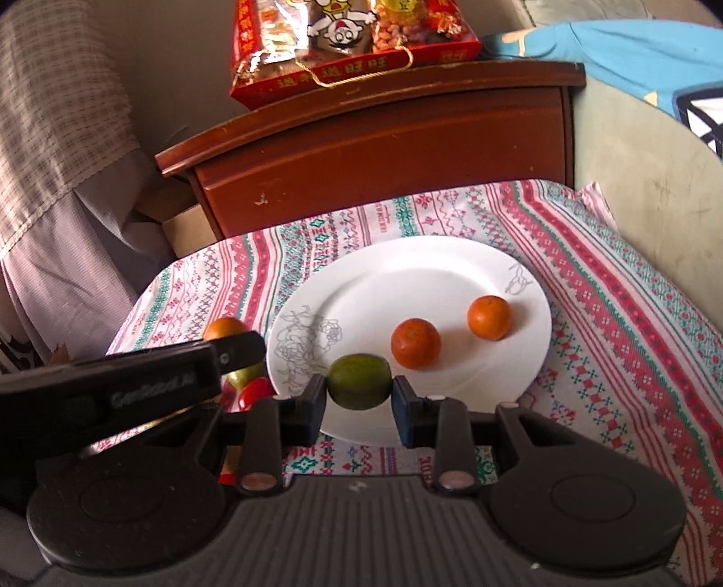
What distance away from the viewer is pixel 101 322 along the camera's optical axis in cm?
46.0

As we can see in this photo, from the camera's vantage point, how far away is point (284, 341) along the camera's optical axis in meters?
0.249

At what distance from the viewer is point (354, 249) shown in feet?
1.127

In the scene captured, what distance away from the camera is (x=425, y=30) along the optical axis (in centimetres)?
37.9

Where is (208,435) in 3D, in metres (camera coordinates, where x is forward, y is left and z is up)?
(0.071, 0.036, -0.031)

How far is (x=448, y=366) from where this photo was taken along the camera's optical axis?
0.205 metres

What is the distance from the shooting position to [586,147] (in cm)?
30.7

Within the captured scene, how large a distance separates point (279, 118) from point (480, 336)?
0.266m

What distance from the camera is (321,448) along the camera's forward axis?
0.186 meters

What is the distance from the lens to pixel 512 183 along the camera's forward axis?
34.2 centimetres

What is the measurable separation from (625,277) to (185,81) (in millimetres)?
856

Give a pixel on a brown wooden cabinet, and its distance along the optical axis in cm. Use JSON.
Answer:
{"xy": [384, 153], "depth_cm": 32.7}

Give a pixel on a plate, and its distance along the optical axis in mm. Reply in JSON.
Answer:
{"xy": [361, 289], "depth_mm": 288}

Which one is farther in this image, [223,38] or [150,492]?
[223,38]

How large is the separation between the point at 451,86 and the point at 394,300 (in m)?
0.221

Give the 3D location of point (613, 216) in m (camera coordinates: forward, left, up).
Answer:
(0.299, -0.300, 0.103)

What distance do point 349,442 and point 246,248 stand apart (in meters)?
0.271

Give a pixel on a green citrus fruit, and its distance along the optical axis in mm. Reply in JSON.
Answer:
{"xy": [359, 382], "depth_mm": 130}

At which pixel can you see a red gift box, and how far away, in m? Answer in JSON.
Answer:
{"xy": [353, 40], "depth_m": 0.392}

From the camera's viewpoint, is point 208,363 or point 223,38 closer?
point 208,363

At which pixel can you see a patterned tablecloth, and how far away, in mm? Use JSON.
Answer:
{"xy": [609, 316], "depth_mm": 198}

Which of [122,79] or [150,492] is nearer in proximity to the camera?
[150,492]
